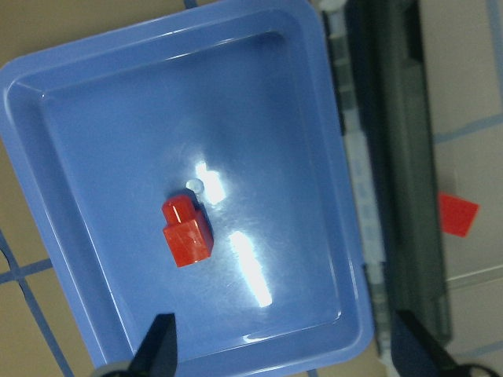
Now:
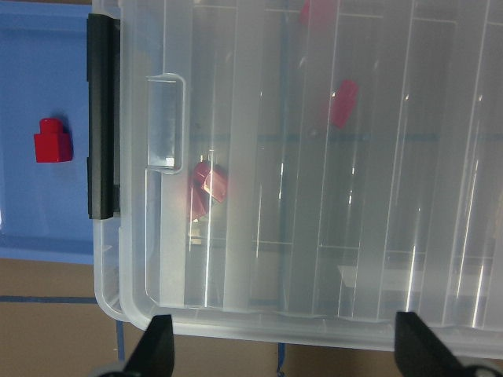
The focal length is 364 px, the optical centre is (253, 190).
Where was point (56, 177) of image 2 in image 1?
[198, 272]
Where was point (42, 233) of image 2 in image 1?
[200, 350]
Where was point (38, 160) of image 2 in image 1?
[179, 264]
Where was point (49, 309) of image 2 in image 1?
out of view
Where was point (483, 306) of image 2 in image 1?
out of view
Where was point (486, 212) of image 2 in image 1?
out of view
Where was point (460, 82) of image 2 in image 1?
out of view
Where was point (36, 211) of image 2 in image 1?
[183, 325]
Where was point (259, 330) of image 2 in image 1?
out of view
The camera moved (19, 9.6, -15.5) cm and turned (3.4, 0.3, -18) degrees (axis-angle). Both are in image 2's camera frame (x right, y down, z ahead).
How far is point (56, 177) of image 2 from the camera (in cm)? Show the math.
Match in image 1: (198, 272)
Lens distortion: small
Corrected for the turn = (198, 272) rotated by (-3.4, -0.3, 18) degrees = (169, 273)
Disparity in x = 169 - 56 = 113 px
Pixels from centre = 169 - 253 = -84 px
Depth = (focal length * move right - pixels from centre * move ahead) / disparity = (364 * 19 - (-84) * (-15.5)) / 113 = (6916 - 1302) / 113 = 5614 / 113 = 49.7 cm
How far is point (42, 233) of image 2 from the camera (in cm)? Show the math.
Match in image 1: (200, 350)
Lens distortion: small
Corrected for the turn = (200, 350) rotated by (-3.4, -0.3, 18) degrees = (145, 351)
Disparity in y = 351 - 233 = 118 px
Pixels from centre = 351 - 190 = 161 px
Depth = (focal length * move down - pixels from centre * move ahead) / disparity = (364 * 9.6 - 161 * (-15.5)) / 118 = (3494.4 - (-2495.5)) / 118 = 5989.9 / 118 = 50.8 cm
